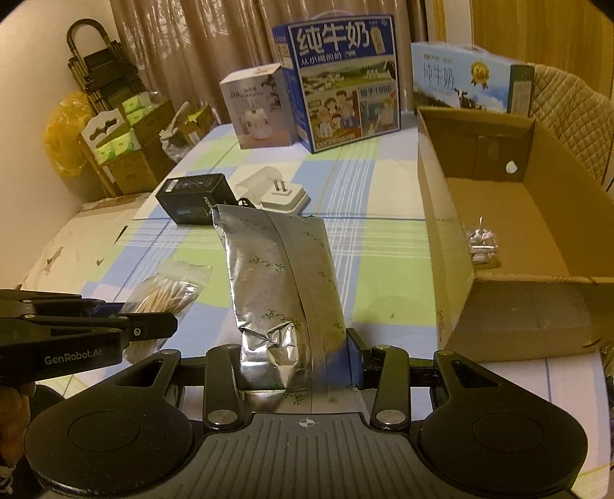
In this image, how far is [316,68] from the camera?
17.23 inches

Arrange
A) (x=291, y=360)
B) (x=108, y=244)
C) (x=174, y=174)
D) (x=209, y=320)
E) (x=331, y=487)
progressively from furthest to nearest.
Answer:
(x=108, y=244), (x=174, y=174), (x=209, y=320), (x=291, y=360), (x=331, y=487)

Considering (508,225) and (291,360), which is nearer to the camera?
(291,360)

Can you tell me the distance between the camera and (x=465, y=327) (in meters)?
0.193

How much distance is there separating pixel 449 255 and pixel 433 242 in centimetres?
10.0

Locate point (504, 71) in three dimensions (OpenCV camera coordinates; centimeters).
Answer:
(36.7, -35.8, 34.2)

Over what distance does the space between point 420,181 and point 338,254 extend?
0.192m

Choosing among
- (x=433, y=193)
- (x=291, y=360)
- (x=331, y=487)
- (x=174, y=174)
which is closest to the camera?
(x=331, y=487)

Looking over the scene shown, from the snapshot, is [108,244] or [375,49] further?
[108,244]

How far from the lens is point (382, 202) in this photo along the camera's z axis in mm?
428

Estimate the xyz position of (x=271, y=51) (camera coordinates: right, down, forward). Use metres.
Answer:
(-0.190, -1.163, 1.237)

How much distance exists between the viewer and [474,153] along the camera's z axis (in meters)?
0.388

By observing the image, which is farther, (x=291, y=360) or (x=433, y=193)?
(x=433, y=193)

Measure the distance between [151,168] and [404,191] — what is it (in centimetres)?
117.6

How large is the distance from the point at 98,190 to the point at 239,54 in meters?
1.159

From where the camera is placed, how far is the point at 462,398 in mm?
59

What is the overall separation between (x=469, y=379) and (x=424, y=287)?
0.833ft

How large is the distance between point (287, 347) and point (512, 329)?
0.188m

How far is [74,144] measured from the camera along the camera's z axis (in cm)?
107.4

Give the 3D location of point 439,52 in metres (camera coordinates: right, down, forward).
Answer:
(0.290, -0.467, 0.448)

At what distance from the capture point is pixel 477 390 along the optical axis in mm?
61

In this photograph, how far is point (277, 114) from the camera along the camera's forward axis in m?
0.558

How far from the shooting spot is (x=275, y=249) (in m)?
0.135
